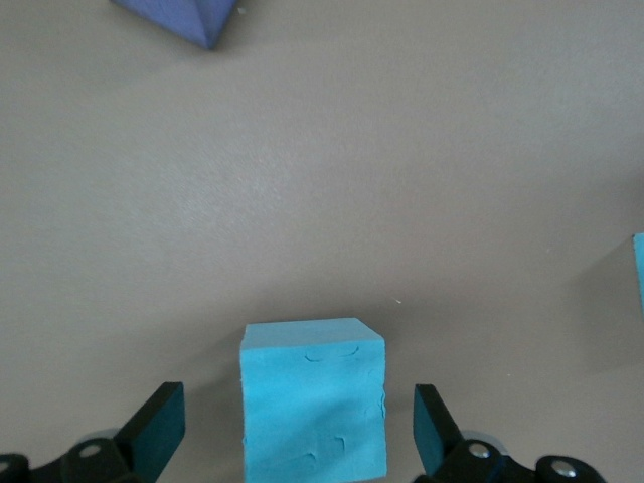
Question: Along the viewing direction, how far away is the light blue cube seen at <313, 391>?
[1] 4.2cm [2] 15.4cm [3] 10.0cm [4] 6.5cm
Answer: 2

